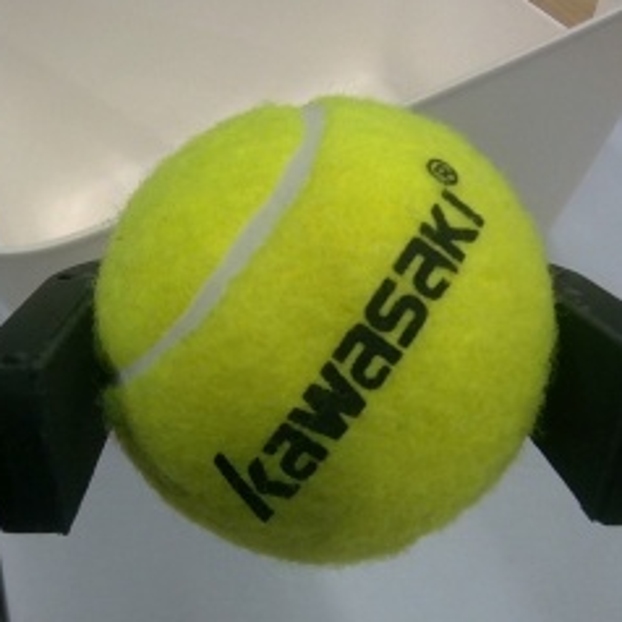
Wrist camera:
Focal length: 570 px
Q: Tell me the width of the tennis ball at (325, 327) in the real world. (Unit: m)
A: I'd estimate 0.061 meters.
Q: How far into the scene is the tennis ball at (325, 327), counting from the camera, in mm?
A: 67 millimeters, roughly.
